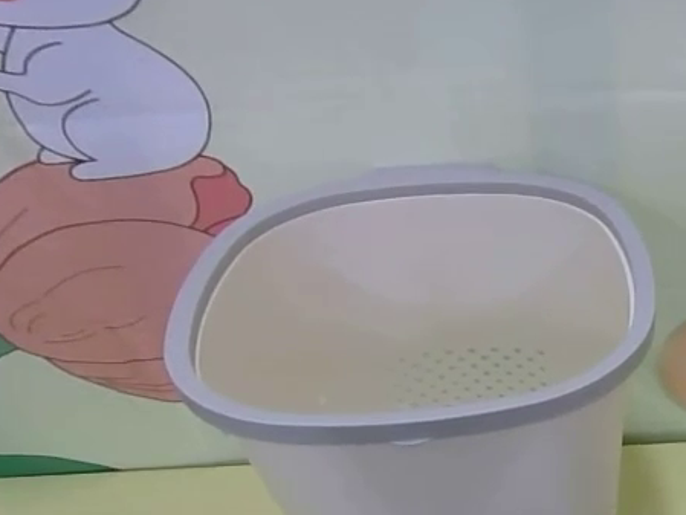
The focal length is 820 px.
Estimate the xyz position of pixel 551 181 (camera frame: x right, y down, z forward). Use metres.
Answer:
(0.120, -0.053, 0.486)

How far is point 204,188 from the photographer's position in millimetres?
581

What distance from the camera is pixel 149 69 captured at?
53.4 centimetres

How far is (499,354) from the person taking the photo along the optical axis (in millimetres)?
615

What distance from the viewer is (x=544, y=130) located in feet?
1.67

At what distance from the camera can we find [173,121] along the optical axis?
0.55 m

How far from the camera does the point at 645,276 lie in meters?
0.41

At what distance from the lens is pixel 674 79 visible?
1.549 feet

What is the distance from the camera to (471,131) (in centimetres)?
51.8

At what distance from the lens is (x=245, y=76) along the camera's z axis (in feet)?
1.72

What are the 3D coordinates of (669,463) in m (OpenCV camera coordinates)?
(0.256, 0.184, 0.615)
